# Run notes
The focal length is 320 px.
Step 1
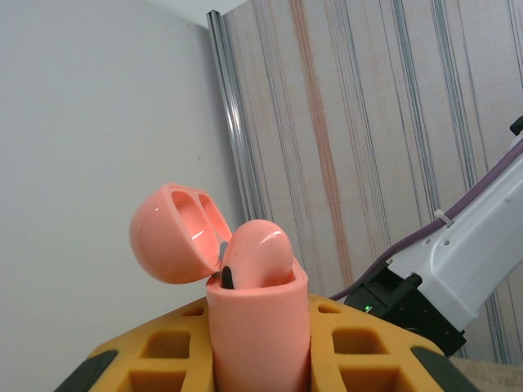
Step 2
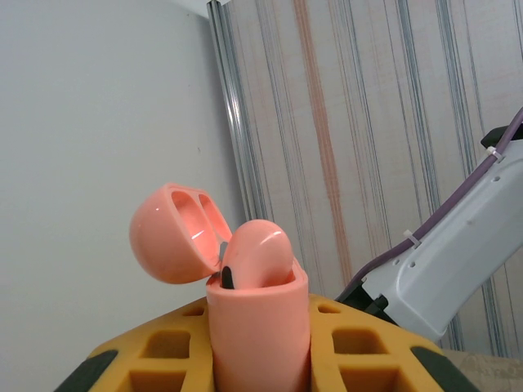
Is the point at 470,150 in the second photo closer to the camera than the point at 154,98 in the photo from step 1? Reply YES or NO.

YES

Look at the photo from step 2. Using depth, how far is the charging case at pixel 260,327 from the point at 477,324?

0.81 meters

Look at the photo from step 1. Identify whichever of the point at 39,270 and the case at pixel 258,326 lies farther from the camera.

the point at 39,270

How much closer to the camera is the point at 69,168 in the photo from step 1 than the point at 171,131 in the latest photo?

0.20 meters

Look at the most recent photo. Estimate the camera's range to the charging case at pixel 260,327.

0.06 meters

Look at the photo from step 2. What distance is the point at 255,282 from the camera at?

0.06 meters

